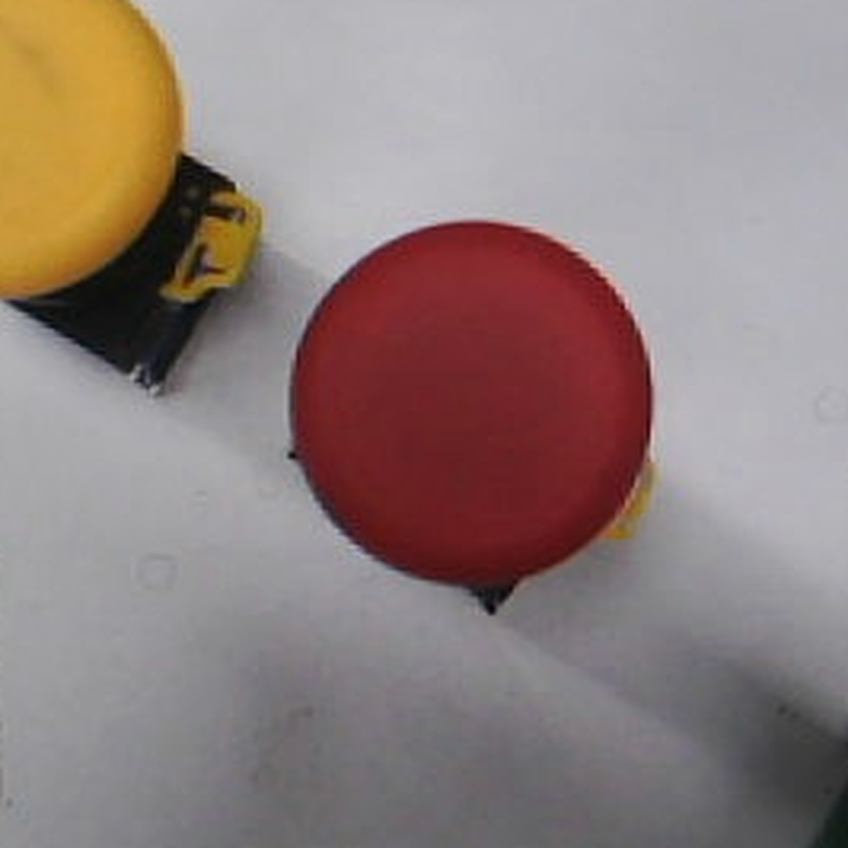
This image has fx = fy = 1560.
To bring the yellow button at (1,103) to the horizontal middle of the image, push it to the right.
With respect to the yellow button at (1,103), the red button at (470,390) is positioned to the right in the frame.
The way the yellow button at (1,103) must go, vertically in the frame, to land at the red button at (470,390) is down.
